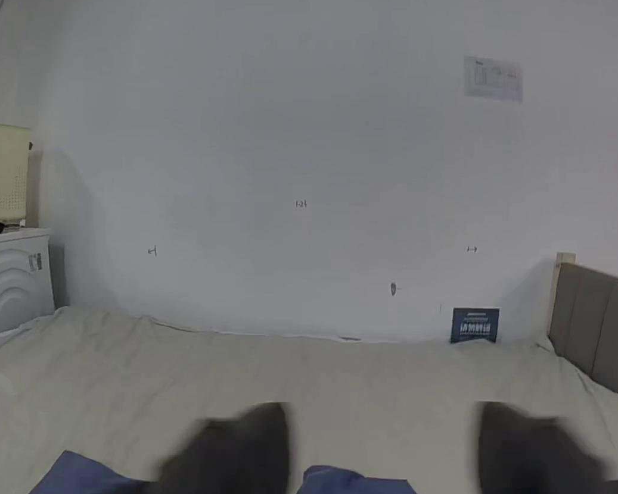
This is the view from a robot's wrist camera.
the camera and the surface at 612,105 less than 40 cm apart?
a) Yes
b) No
b
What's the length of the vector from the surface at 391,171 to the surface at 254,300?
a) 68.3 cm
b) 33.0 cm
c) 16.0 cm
a
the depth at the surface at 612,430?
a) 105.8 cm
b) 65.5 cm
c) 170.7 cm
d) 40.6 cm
d
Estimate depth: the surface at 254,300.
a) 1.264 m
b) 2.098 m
a
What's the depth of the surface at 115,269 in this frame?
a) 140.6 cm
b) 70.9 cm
a
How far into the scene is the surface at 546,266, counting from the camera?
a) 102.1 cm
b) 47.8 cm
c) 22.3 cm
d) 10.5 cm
a
